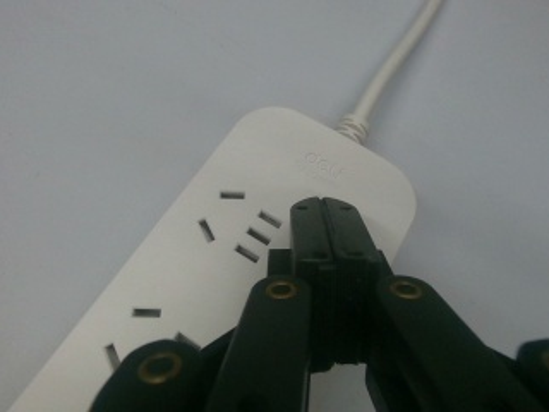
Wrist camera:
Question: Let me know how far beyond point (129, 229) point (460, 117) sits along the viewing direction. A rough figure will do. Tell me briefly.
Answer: Point (460, 117) is more remote from the camera than point (129, 229) by 32 millimeters.

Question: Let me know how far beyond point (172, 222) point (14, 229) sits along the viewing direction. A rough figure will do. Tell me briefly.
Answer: Point (14, 229) is more remote from the camera than point (172, 222) by 24 millimeters.

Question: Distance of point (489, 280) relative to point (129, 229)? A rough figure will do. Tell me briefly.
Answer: Point (129, 229) and point (489, 280) are 145 millimeters apart.

